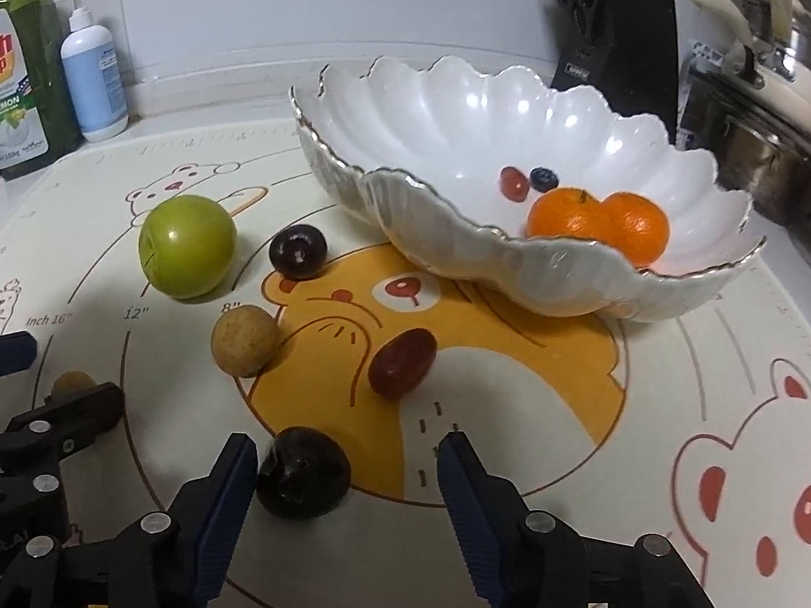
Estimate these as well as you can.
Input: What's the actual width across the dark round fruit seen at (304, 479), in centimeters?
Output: ~2.6 cm.
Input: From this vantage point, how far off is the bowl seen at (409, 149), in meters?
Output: ~0.282 m.
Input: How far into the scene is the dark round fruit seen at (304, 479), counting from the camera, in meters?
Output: ~0.114 m.
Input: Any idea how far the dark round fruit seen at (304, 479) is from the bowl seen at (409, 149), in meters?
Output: ~0.250 m.
